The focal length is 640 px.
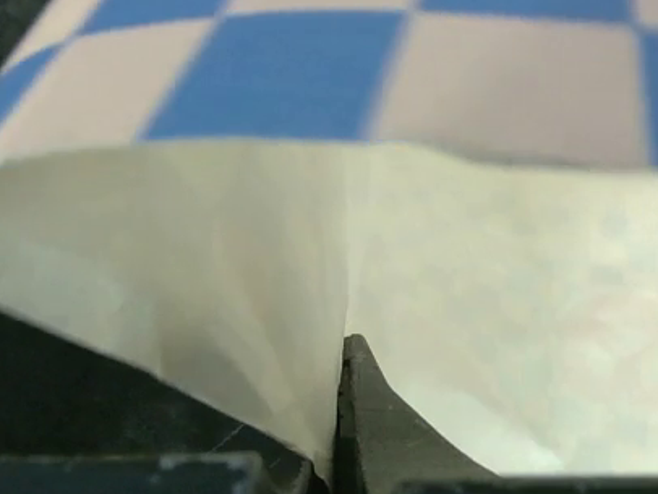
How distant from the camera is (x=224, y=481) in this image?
34 mm

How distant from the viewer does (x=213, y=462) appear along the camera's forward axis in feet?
0.113

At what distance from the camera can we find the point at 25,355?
0.301m

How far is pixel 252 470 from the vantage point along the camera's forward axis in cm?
4.0

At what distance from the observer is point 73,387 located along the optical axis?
30.9 cm

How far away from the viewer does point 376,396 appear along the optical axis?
0.341ft

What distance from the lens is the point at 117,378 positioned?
32.0cm

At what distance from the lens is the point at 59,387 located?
1.005 ft
